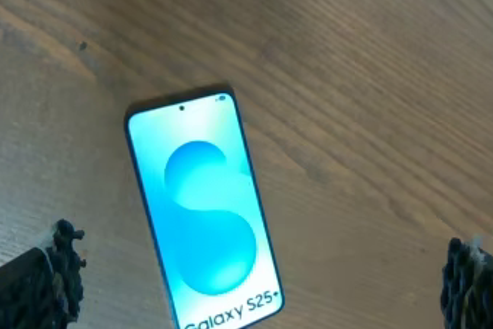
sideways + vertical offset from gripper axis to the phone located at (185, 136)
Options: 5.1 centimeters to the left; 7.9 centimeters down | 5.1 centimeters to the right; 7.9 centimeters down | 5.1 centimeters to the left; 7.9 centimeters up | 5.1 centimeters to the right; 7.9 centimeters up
5.1 centimeters to the left; 7.9 centimeters down
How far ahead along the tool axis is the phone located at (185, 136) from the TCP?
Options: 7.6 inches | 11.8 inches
7.6 inches
